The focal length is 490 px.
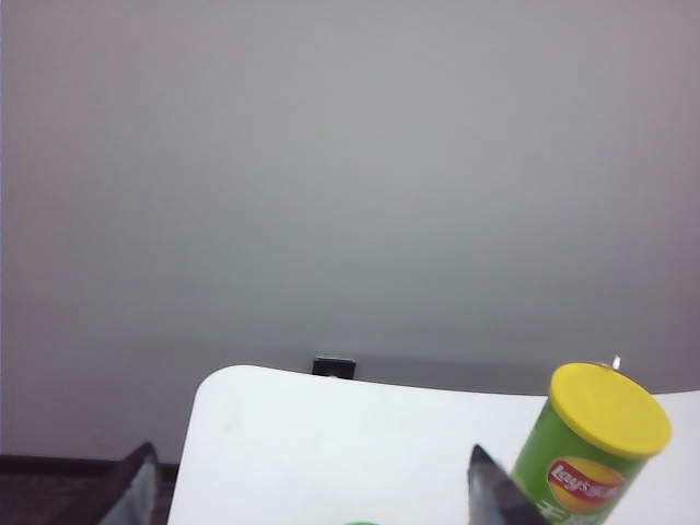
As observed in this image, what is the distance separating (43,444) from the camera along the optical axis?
1.072m

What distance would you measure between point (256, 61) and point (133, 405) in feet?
2.429

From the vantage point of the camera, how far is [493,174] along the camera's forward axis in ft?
2.655

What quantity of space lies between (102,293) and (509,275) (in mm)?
734

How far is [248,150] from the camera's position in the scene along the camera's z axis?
0.760 m

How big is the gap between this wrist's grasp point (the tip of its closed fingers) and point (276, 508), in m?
0.379

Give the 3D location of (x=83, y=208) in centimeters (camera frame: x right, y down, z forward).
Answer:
(-43.8, -8.8, 79.3)

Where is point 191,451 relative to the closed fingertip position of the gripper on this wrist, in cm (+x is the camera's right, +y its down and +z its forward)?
(-14.5, 13.4, 36.4)

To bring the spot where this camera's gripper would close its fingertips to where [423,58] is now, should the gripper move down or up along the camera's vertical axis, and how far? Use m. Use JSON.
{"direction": "up", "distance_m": 0.329}

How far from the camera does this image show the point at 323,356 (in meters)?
0.998

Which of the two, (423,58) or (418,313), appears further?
(418,313)

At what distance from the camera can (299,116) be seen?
737mm

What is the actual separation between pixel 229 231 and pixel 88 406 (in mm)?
521

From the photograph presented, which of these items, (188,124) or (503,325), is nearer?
(188,124)

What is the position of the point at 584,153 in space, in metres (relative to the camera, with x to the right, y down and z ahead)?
(0.362, -0.177, 0.801)

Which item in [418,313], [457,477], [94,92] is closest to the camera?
[457,477]

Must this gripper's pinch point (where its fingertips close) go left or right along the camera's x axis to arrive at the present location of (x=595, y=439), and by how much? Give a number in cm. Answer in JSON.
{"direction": "right", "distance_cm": 14.2}

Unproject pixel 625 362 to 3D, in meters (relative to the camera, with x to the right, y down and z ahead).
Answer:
(0.567, 0.211, 1.066)

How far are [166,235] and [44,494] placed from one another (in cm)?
72.4

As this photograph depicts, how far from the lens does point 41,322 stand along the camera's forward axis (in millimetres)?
905

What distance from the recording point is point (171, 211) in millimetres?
807

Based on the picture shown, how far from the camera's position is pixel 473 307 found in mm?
958

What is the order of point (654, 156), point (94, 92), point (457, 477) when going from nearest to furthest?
point (457, 477), point (94, 92), point (654, 156)

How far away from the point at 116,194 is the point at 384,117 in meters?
0.435

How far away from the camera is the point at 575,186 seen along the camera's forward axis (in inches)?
32.71

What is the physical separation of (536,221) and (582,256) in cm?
12.6

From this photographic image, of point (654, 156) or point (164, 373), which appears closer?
point (654, 156)
